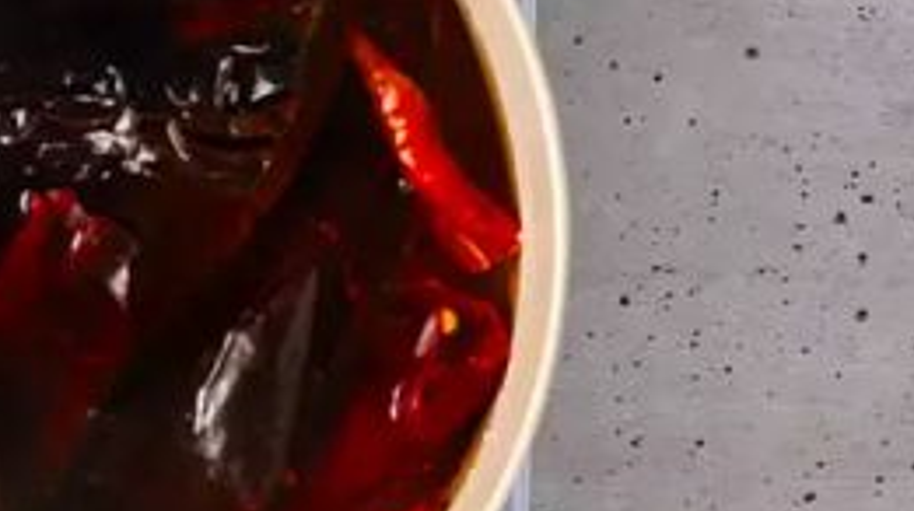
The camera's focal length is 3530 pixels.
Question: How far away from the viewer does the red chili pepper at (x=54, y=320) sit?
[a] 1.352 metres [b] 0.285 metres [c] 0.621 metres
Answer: c

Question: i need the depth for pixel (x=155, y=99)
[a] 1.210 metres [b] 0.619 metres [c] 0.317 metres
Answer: b

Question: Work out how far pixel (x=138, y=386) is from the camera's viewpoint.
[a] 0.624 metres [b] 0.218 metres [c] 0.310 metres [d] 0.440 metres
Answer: a

